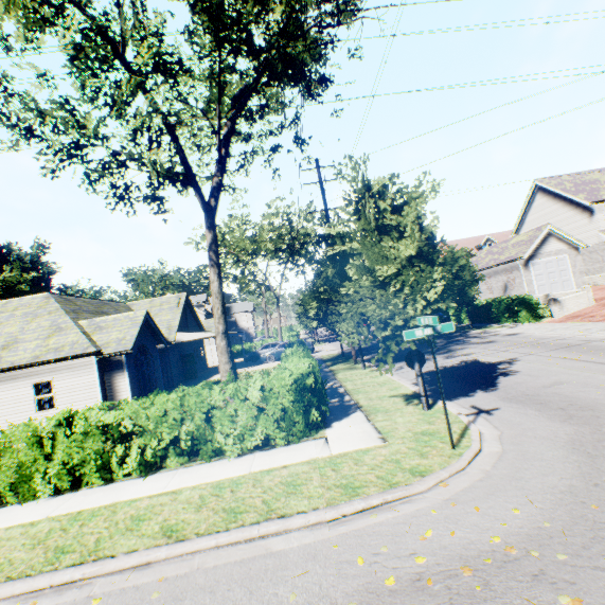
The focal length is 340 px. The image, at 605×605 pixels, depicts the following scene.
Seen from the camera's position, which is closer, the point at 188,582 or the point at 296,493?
the point at 188,582

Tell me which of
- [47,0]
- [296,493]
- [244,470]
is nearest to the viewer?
[296,493]

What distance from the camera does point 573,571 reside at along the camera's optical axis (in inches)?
126

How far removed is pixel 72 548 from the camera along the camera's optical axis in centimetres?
548

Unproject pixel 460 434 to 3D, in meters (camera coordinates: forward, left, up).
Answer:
(6.68, -3.18, -2.66)

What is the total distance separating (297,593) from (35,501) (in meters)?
7.28

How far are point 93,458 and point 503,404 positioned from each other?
9.78 meters

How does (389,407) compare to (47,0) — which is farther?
(47,0)

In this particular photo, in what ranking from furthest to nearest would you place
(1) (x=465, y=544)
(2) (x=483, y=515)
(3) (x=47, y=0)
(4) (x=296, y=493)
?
(3) (x=47, y=0)
(4) (x=296, y=493)
(2) (x=483, y=515)
(1) (x=465, y=544)

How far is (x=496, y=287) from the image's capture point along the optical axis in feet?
103

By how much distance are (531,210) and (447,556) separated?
40.6 metres

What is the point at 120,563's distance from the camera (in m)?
4.85

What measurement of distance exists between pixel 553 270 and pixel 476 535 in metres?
30.6

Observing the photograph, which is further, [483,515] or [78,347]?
[78,347]

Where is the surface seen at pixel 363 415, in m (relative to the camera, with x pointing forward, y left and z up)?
(9.23, -1.70, -3.10)

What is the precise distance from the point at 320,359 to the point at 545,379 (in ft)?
53.3

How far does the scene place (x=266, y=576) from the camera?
4089 mm

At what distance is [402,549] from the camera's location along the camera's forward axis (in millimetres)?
4031

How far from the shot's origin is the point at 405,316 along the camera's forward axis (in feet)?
26.3

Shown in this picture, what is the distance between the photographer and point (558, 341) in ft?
47.2

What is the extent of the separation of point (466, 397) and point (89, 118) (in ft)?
49.2

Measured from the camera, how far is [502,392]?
913 cm

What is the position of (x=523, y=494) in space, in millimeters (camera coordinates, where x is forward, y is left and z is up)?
(4527, -3041, -2627)
